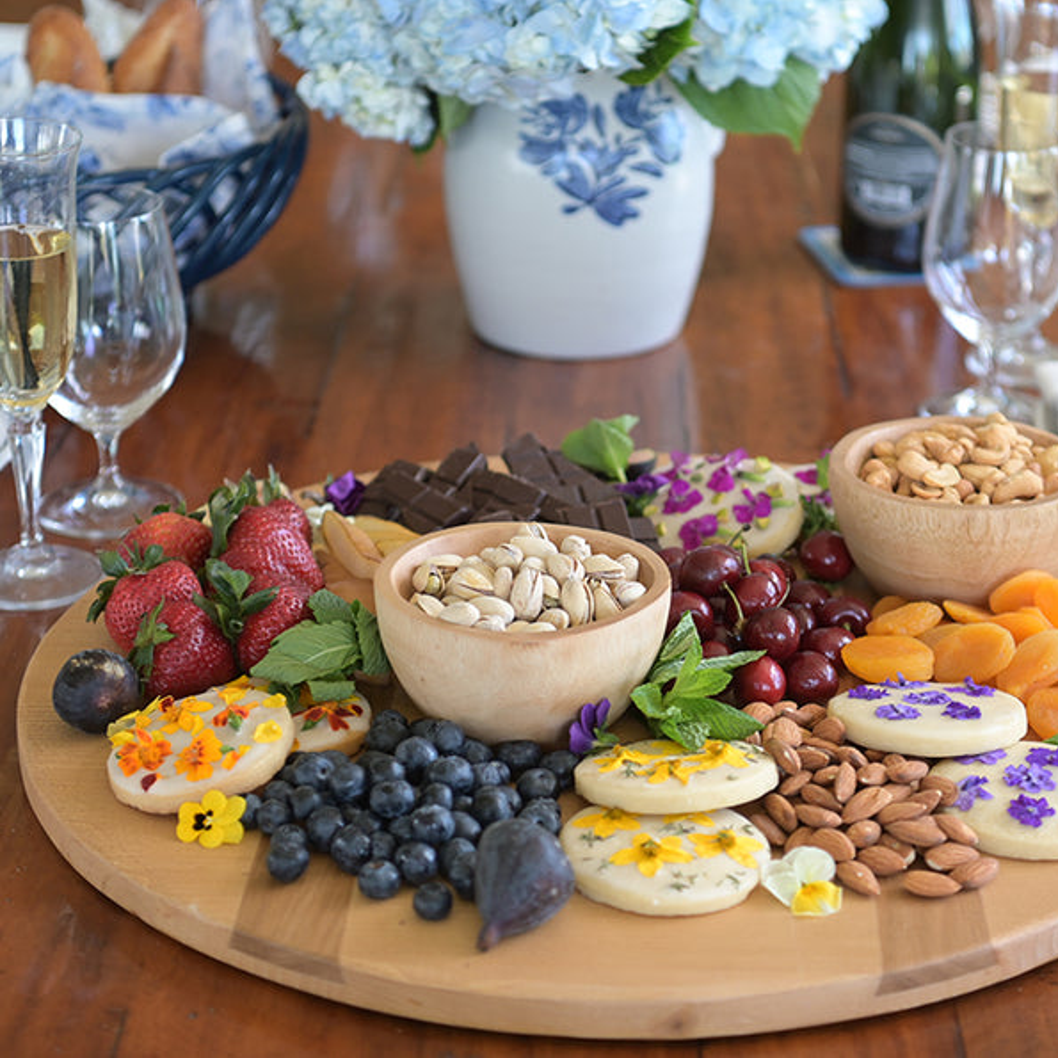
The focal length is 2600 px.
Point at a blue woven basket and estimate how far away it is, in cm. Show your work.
Location: (224, 194)
Opposite edges: (169, 230), (306, 137)
Span in pixels = sqrt((306 - 169)**2 + (230 - 137)**2) = 166 px
Physical span ~ 9.3 cm
Distance from the camera = focal length * physical span / span in pixels = 2600 * 9.3 / 166 = 145.7 cm
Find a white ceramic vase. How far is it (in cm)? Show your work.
Location: (580, 219)
Opposite edges: (495, 344), (673, 88)
Span in pixels = sqrt((673 - 495)**2 + (344 - 88)**2) = 312 px
Physical span ~ 17.4 cm
Distance from the camera = focal length * physical span / span in pixels = 2600 * 17.4 / 312 = 145.0 cm
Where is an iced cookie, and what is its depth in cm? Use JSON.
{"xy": [1041, 801], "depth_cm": 101.3}
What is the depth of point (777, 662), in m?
1.117
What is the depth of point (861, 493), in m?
1.148
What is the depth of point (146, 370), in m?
1.270
